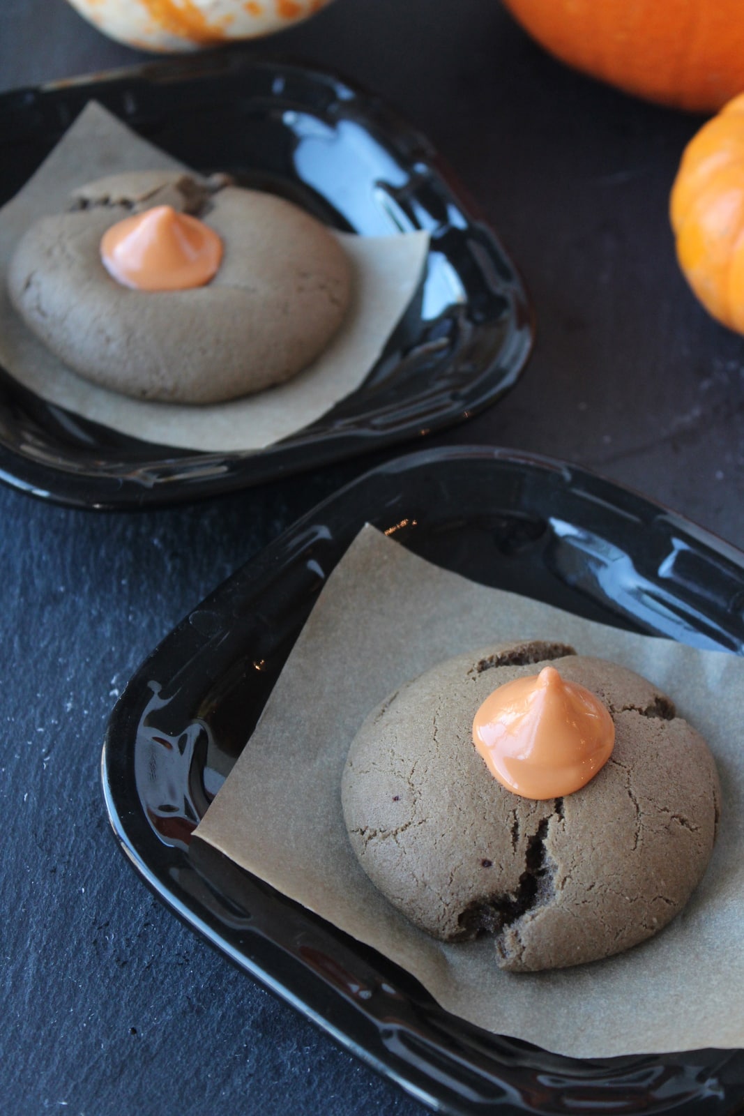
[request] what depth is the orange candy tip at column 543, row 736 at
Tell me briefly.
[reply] Estimated at 25.8 cm.
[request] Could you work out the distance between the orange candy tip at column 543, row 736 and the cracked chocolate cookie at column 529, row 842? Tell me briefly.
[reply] roughly 1.7 cm
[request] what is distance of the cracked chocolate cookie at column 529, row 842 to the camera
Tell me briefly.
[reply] 26.0 cm.
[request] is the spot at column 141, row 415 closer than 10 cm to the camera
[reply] No.
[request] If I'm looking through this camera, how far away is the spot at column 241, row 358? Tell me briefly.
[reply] Maybe 33.4 cm.
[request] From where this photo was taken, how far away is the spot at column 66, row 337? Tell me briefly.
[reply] 33.5 cm.
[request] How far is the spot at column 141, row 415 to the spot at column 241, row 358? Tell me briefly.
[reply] About 2.3 cm.
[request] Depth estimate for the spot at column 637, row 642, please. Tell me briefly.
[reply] It's 29.3 cm away.
